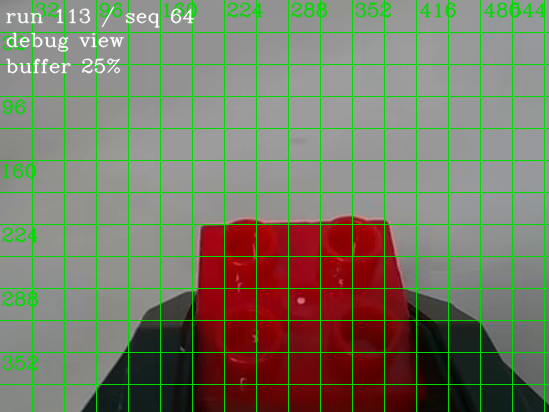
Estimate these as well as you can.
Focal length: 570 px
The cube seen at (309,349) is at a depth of 2.9 inches.
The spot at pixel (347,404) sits 2.8 inches from the camera.
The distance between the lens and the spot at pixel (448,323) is 2.9 inches.
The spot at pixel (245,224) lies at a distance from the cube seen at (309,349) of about 0.8 inches.
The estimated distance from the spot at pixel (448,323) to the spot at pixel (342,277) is 0.6 inches.
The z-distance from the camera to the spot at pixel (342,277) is 3.2 inches.
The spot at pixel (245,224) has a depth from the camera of 3.3 inches.
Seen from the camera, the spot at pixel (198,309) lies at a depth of 3.1 inches.
